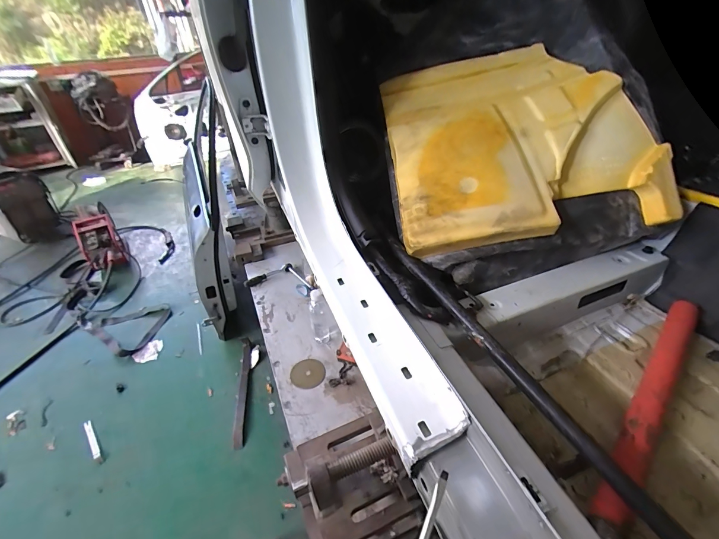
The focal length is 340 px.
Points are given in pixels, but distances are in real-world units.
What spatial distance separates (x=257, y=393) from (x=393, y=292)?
4.150 feet

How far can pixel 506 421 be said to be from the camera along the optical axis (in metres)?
0.443

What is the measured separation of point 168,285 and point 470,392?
2477 mm

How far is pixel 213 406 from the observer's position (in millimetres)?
1584

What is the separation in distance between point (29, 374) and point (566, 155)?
2.726 m

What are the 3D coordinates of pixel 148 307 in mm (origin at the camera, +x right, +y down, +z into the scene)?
(-1376, 245, 2205)

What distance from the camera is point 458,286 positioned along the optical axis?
2.145 ft

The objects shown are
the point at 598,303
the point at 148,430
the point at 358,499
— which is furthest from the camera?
the point at 148,430

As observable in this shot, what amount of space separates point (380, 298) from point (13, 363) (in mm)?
2630

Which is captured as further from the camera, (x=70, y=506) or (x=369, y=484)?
(x=70, y=506)

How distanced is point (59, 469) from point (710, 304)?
7.316 feet

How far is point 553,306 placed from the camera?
641mm

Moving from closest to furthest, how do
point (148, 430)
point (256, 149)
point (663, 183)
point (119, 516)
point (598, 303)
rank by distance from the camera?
point (663, 183) < point (598, 303) < point (256, 149) < point (119, 516) < point (148, 430)

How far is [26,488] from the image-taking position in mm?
1364

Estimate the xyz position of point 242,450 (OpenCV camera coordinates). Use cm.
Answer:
(-49.4, 76.2, 143.0)

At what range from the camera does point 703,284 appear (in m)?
0.686

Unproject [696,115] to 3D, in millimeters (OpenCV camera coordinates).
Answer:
(827, -378, 831)

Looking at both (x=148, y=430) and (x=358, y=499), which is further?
(x=148, y=430)

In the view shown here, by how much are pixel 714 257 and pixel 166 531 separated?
179.3cm

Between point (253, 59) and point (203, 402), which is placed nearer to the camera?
point (253, 59)

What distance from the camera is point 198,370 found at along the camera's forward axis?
5.699 feet

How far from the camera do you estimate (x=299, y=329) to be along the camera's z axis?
1.159m

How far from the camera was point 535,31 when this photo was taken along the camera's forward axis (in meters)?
0.840
